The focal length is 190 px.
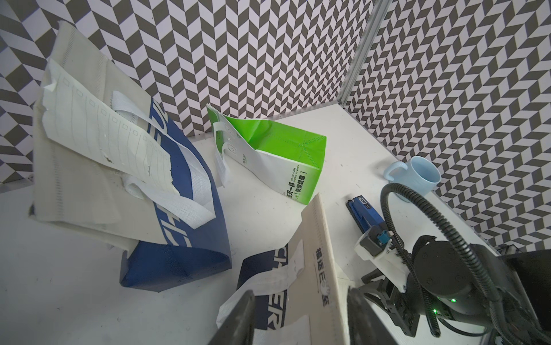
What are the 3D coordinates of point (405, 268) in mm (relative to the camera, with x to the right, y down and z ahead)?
(155, 106, 267)

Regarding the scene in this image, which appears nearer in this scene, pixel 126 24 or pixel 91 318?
pixel 91 318

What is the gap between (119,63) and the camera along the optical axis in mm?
328

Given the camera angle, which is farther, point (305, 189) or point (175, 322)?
point (305, 189)

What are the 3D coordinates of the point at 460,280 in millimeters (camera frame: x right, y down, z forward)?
(163, 86, 187)

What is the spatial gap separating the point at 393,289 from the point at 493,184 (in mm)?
505

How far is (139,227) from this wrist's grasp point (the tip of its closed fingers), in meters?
0.14

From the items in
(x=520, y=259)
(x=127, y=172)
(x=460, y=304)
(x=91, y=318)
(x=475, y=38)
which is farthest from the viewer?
(x=475, y=38)

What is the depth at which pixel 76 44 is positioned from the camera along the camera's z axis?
0.17m

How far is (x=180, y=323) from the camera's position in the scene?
0.946ft

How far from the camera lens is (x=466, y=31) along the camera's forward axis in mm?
472

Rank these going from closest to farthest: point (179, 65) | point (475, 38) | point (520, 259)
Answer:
point (520, 259) < point (179, 65) < point (475, 38)

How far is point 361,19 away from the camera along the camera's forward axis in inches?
22.73

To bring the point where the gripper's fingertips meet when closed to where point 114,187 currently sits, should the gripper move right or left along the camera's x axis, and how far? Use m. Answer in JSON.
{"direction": "left", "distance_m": 0.142}

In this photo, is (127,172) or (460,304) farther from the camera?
(460,304)

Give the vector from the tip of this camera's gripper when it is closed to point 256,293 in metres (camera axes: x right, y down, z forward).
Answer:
(-0.038, 0.054, 0.103)

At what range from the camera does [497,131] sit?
496mm

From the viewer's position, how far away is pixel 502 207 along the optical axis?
542mm

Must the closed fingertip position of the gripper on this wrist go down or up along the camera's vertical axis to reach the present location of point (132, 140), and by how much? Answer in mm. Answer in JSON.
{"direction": "up", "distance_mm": 93}

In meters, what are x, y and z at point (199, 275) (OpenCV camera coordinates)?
(-0.140, 0.127, 0.289)

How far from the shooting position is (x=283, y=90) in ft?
1.93

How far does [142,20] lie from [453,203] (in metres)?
0.88

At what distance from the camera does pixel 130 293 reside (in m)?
0.29

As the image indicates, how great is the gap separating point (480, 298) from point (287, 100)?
603 mm

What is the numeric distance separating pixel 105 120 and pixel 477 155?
78.0 cm

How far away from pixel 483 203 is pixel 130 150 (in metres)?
0.82

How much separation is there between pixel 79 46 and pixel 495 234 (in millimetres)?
929
